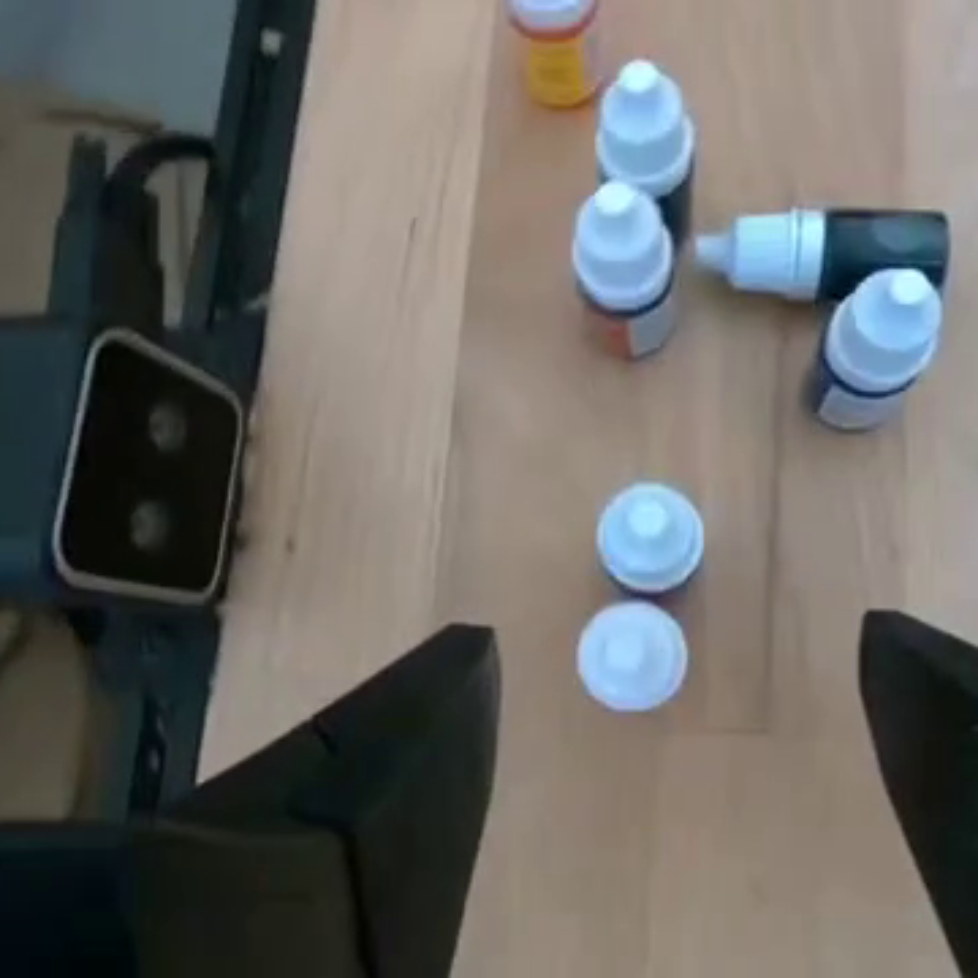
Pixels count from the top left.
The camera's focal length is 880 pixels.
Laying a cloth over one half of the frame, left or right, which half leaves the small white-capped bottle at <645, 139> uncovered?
left
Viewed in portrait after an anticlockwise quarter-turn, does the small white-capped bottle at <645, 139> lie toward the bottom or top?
top
